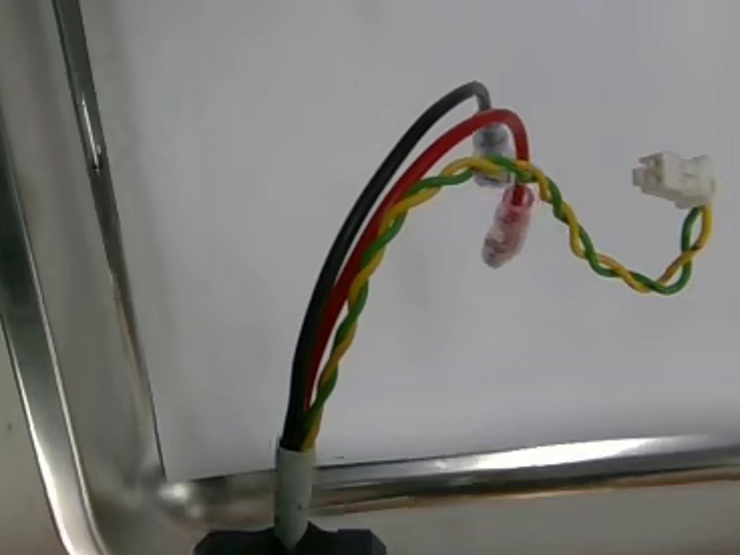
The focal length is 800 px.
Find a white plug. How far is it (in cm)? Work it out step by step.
Position in the image: (684, 183)
Opposite edges: (632, 175), (714, 184)
Size in the image = sqrt((714 - 632)^2 + (184 - 175)^2) = 82 px
Actual size: about 2.1 cm
Distance from the camera = focal length * actual size / size in the image = 800 * 2.1 / 82 = 20.5 cm
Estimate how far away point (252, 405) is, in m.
0.221
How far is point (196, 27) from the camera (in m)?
0.196
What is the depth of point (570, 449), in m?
0.220
